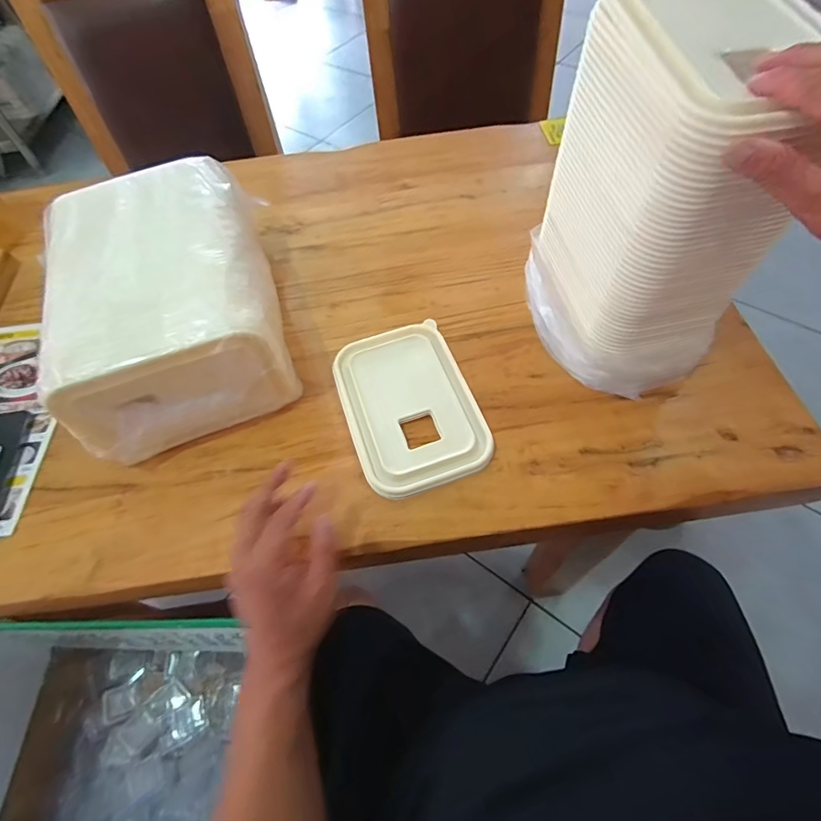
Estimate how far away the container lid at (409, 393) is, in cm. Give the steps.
Opposite edges: (382, 332), (436, 487)
Physical span ≈ 17.8 cm
Span in pixels = sqrt((436 - 382)^2 + (487 - 332)^2) = 164 px
Focal length ≈ 460 px
Depth = focal length * physical span / span in pixels = 460 * 17.8 / 164 = 49.9 cm
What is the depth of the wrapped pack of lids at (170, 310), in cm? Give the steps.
Opposite edges: (112, 179), (185, 444)
Physical span ≈ 30.6 cm
Span in pixels = sqrt((185 - 112)^2 + (444 - 179)^2) = 275 px
Depth = focal length * physical span / span in pixels = 460 * 30.6 / 275 = 51.2 cm
